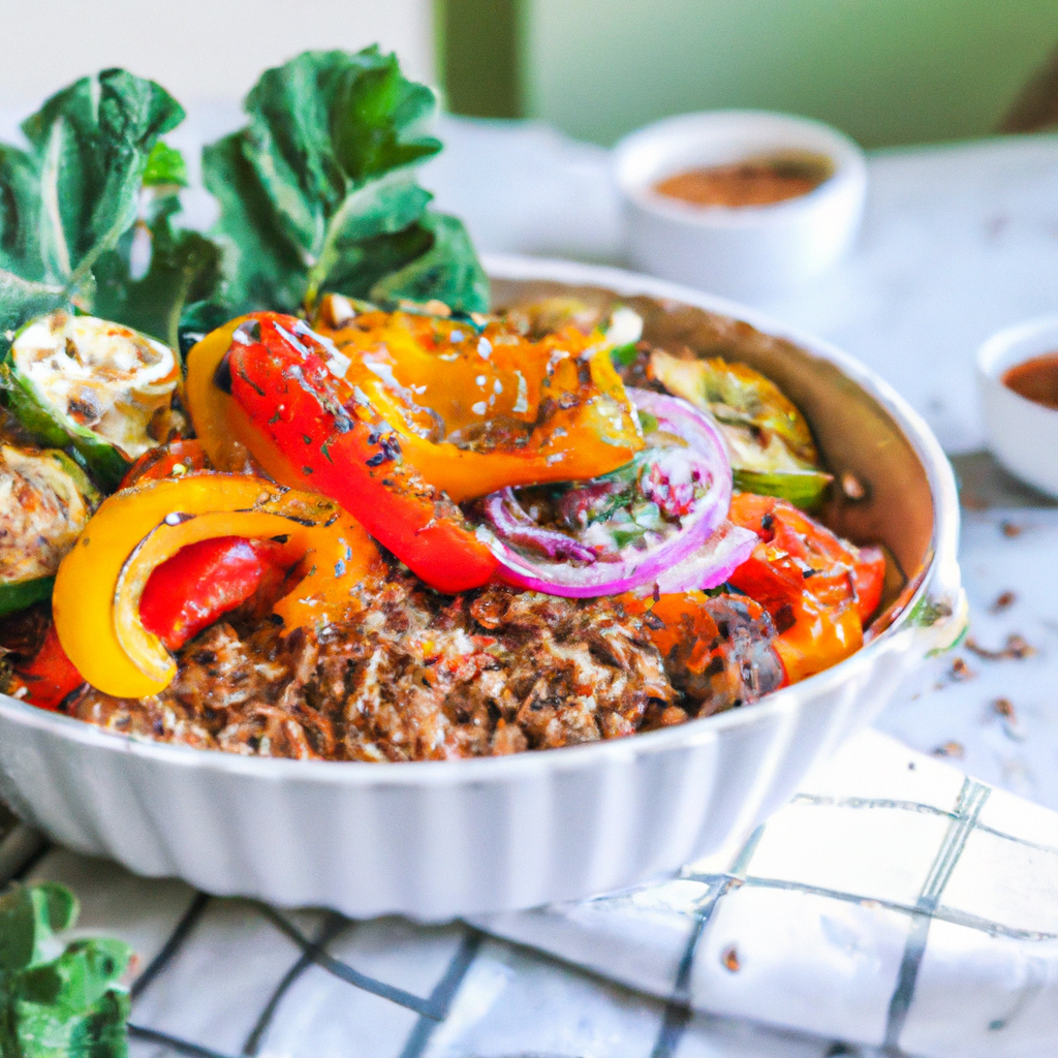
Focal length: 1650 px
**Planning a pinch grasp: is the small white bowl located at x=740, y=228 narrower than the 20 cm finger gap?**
yes

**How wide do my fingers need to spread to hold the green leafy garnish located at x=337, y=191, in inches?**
2.6 in

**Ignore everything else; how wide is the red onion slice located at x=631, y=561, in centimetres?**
5.1 cm

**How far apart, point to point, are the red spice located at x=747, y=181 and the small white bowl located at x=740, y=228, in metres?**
0.062 m

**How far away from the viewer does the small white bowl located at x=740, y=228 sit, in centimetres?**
55.7 cm

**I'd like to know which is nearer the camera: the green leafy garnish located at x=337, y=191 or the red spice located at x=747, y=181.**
the green leafy garnish

